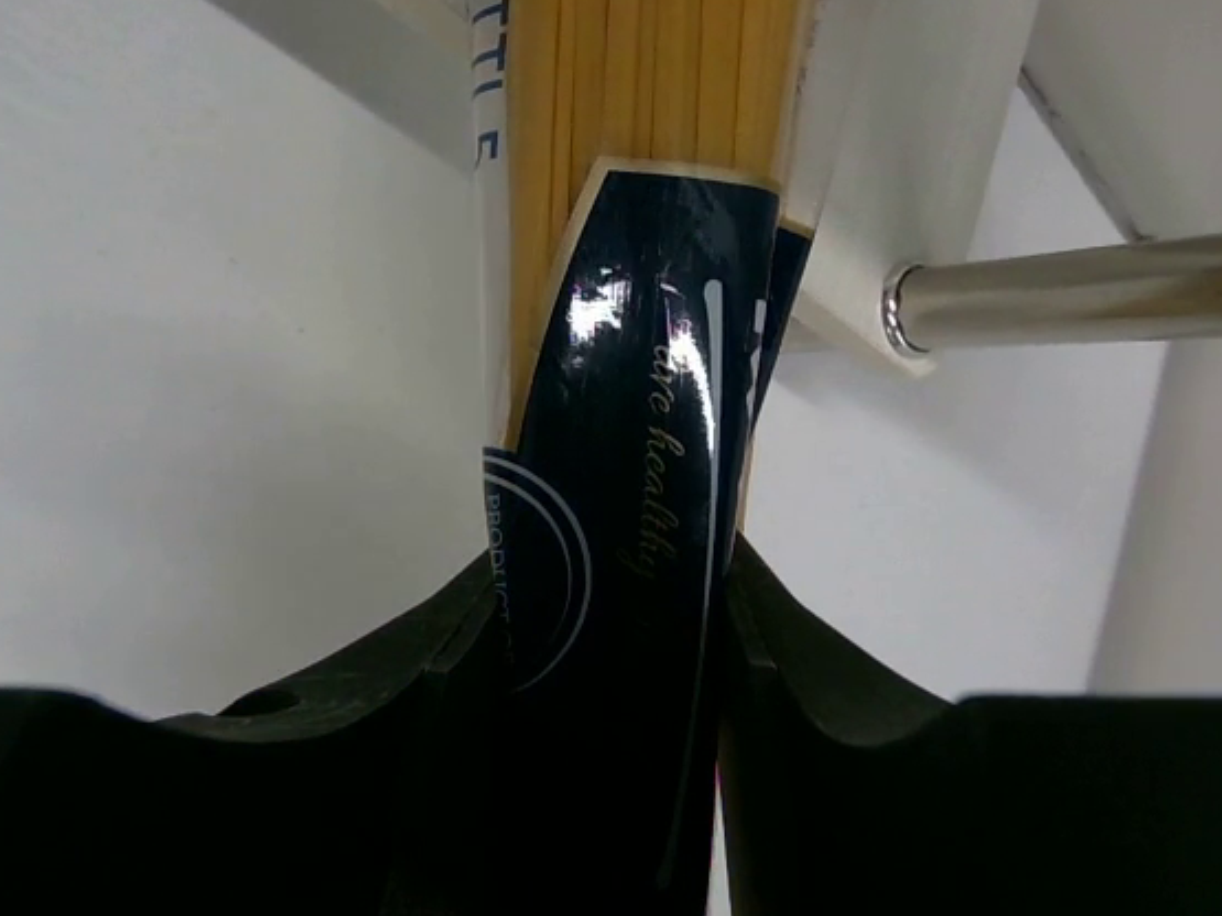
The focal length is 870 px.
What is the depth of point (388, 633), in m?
0.10
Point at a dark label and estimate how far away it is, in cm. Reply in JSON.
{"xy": [639, 551], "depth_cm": 10.0}
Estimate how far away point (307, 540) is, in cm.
22.2
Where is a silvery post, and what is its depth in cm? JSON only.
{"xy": [1124, 291], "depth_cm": 21.2}
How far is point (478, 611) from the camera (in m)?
0.10
